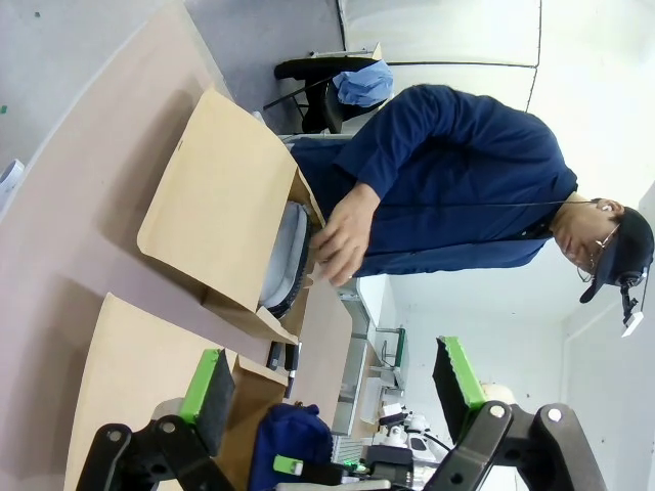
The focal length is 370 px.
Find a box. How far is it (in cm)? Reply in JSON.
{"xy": [230, 178], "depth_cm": 43.2}
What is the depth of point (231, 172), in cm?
43.4
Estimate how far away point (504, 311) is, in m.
3.936
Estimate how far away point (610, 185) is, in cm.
322.9
